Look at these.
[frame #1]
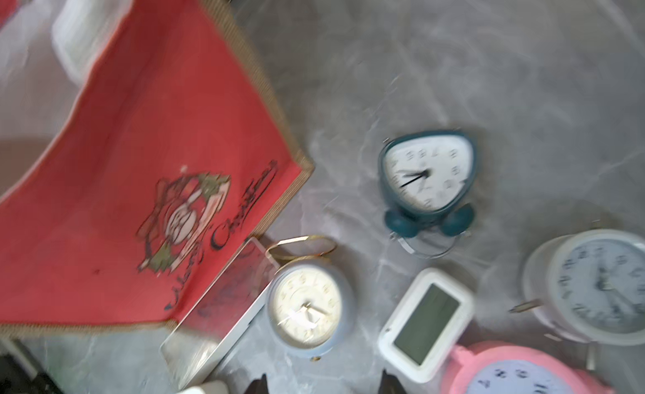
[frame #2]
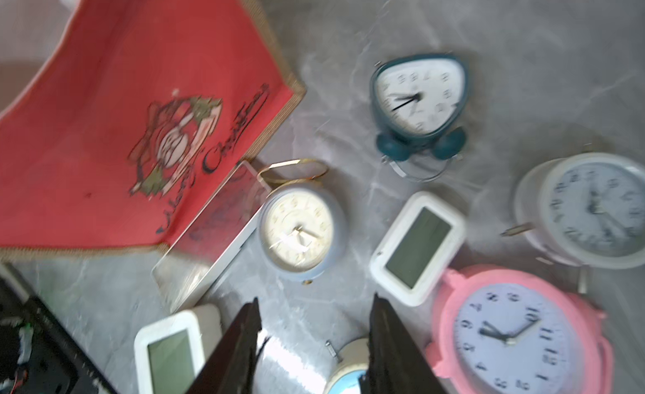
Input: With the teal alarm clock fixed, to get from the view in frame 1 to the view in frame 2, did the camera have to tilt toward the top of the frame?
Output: No.
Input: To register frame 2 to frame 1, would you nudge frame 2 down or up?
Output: Down.
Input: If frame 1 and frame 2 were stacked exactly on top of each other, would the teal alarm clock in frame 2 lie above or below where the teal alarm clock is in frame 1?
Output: Above.
